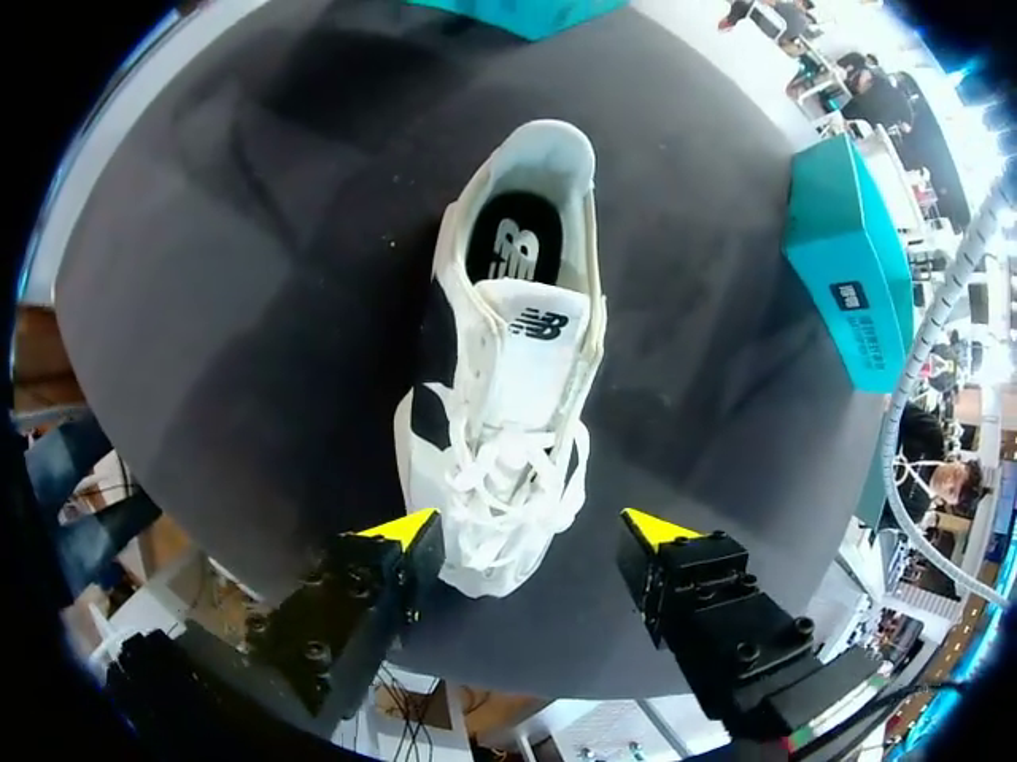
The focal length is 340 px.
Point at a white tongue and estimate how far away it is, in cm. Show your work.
Pixel: (545, 316)
Opposite edges: (517, 425), (535, 283)
Span in the image = √((535 − 517)² + (425 − 283)²) = 143 px
Physical span ≈ 5.5 cm
Depth = focal length × physical span / span in the image = 340 × 5.5 / 143 = 13.1 cm
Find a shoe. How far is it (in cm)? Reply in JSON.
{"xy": [493, 437], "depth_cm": 13.1}
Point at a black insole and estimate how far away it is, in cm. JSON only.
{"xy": [517, 237], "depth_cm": 19.7}
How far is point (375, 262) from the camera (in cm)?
21.2
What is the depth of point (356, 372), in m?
0.21
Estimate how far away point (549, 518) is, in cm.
14.2
